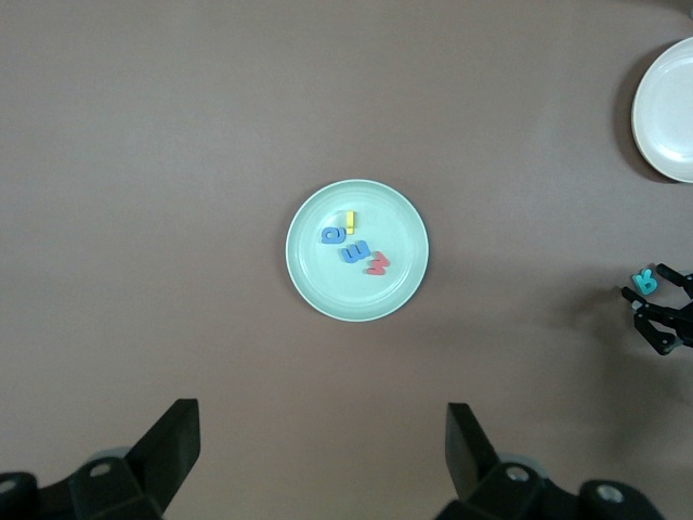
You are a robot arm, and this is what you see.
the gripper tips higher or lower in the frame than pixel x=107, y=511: higher
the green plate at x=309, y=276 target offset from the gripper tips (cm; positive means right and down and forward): -4.9, -0.6, +44.4
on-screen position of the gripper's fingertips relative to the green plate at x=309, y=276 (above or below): below
